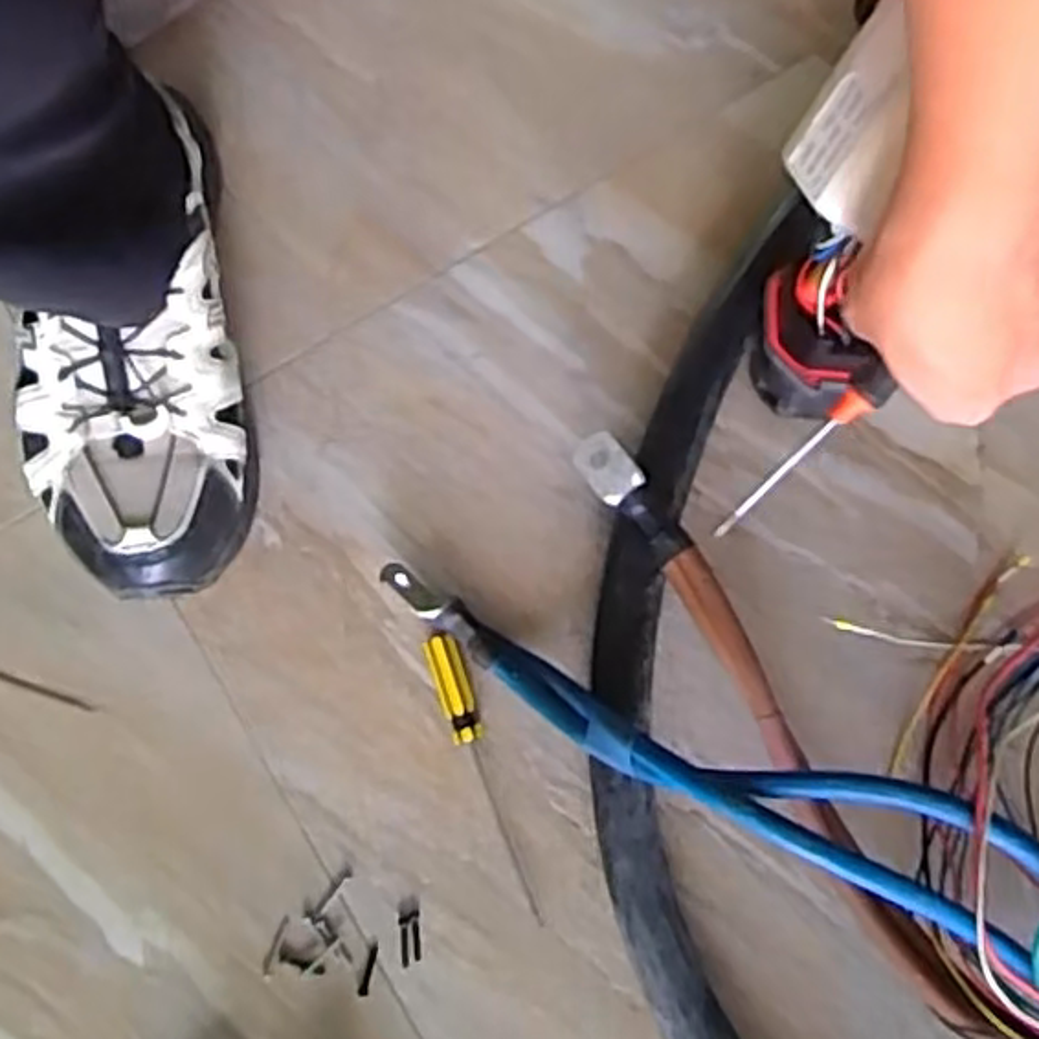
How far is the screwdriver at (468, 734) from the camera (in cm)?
52.5
